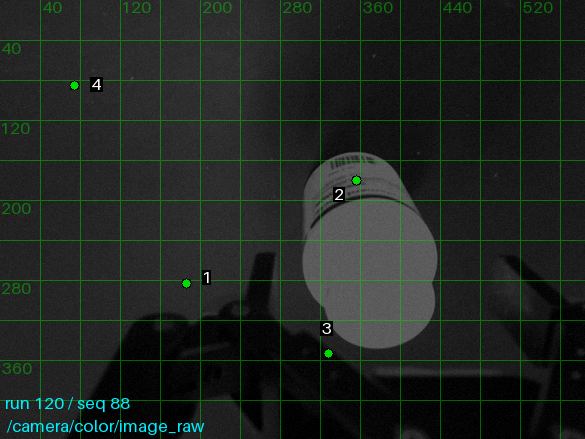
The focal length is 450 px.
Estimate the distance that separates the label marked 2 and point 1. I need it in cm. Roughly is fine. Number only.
14
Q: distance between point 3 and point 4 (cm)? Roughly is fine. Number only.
20
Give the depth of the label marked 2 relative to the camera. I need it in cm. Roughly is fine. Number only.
20
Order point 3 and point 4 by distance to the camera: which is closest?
point 3
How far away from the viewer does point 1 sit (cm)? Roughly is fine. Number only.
28
